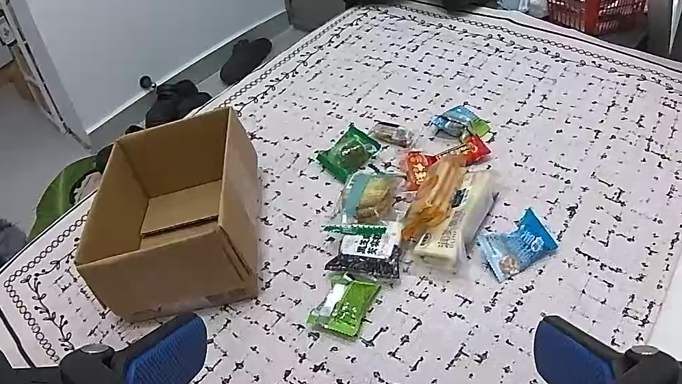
Q: Printed on a clear overhead transparency and flipped over, which side of the pale rectangular pack would the green packet at (x=344, y=304) show up on, right or left?
A: right
Q: If a robot asked for the rightmost of the green packet at (x=344, y=304) and the pale rectangular pack picked the green packet at (x=344, y=304), did it make a mistake?
A: yes
Q: Panning which way, left or right, would be sensible if you want the blue packet at (x=519, y=243) centred in the shot?
A: right
